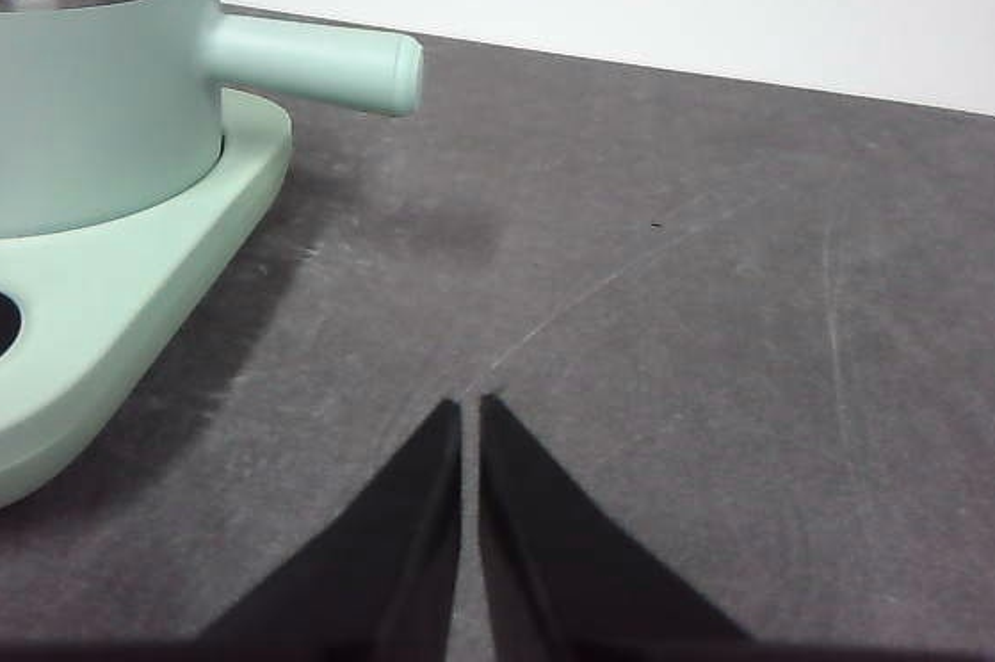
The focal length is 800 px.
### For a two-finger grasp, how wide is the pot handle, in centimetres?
2.8

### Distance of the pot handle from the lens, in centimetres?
30.1

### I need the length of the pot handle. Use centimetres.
8.2

